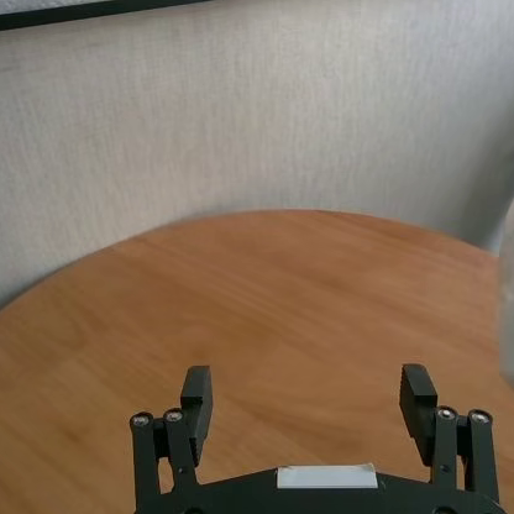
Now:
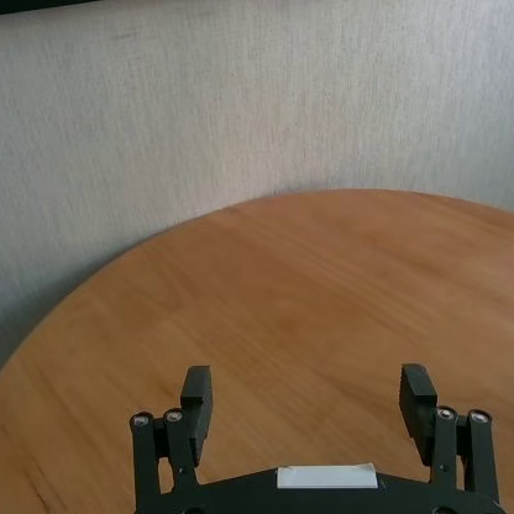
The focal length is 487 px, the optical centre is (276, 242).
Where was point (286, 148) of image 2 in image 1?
[189, 174]
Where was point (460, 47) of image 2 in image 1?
[350, 71]
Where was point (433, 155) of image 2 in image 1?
[335, 172]
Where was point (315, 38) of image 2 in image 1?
[209, 66]
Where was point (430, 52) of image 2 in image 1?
[323, 76]
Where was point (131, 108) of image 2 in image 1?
[20, 142]
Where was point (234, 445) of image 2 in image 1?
hidden
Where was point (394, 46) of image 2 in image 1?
[288, 71]
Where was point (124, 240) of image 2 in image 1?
[22, 279]
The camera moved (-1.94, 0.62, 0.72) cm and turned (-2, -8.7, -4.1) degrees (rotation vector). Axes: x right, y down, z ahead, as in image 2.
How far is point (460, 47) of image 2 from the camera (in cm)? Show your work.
Same point in image 1: (350, 71)
Lens distortion: small
With the camera's turn undone = (350, 71) rotated by (2, 8.7, 4.1) degrees = (443, 53)
Shift in x = 443 - 460 = -17 px
Pixels from centre = 443 - 276 = 167 px
Depth = (focal length × move right - pixels from centre × move ahead) / shift = (487 × (-1.94) - 167 × 0.72) / (-17) = (-944.78 - 120.24) / (-17) = -1065.02 / (-17) = 62.6 cm
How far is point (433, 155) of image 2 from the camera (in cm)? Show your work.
Same point in image 1: (335, 172)
Lens distortion: small
With the camera's turn undone = (335, 172) rotated by (2, 8.7, 4.1) degrees = (418, 159)
Shift in x = 418 - 433 = -15 px
Pixels from centre = 418 - 276 = 142 px
Depth = (focal length × move right - pixels from centre × move ahead) / shift = (487 × (-1.94) - 142 × 0.72) / (-15) = (-944.78 - 102.24) / (-15) = -1047.02 / (-15) = 69.8 cm
